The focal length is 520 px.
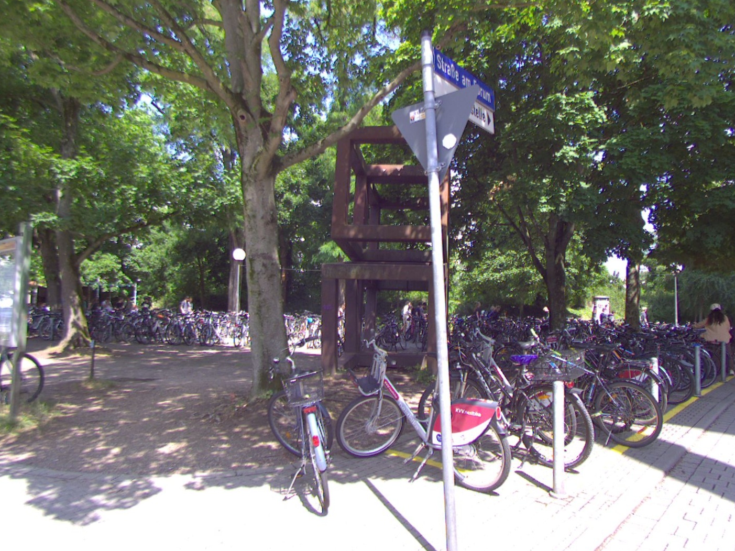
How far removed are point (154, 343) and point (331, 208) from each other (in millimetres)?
15755

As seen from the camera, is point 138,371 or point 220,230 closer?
point 138,371

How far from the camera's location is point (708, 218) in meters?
10.5

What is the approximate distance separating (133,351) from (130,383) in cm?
624

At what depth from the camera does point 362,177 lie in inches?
474

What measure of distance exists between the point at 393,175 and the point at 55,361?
9.01 m

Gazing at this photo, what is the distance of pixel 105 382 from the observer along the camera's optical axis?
865cm

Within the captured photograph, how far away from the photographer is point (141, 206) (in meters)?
12.9

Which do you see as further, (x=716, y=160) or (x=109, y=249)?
(x=109, y=249)

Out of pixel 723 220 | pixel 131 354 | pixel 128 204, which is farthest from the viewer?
pixel 131 354

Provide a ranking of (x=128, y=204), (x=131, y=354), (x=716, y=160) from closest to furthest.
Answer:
(x=716, y=160), (x=128, y=204), (x=131, y=354)

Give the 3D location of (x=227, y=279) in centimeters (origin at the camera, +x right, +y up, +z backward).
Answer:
(-913, -27, -3409)

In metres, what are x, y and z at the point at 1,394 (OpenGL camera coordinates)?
(-5.62, -1.76, -8.07)

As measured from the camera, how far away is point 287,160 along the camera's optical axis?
6.34 metres

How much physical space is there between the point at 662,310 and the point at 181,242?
36.5m

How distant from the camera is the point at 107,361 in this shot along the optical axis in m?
12.5

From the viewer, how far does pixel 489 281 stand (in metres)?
31.5

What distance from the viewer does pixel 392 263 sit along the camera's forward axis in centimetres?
1114

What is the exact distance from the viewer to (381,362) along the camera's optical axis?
37.0 feet

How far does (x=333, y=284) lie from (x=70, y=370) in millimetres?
6046

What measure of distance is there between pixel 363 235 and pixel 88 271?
36.0 m

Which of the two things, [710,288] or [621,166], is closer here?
[621,166]

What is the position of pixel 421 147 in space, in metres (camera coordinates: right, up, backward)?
(0.33, 0.73, -3.12)
